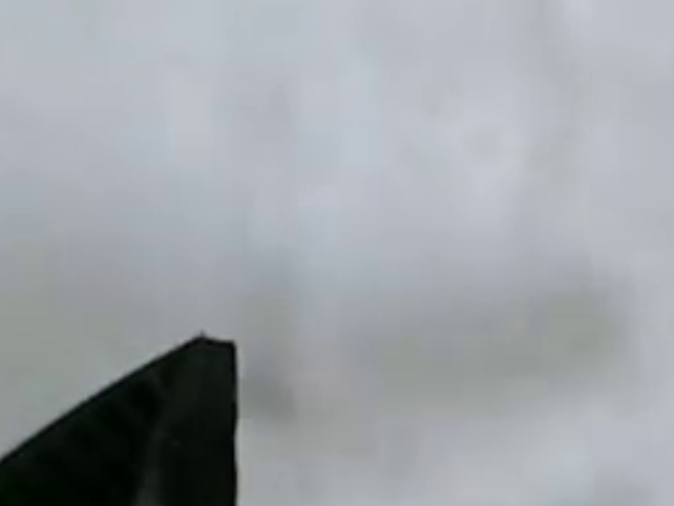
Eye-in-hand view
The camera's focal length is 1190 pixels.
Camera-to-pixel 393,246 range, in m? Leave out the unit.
0.143
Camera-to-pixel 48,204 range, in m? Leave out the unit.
0.144
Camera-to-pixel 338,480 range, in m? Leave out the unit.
0.143
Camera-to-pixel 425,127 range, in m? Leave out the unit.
0.142
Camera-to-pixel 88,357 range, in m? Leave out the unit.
0.144
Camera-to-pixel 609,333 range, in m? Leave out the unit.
0.142
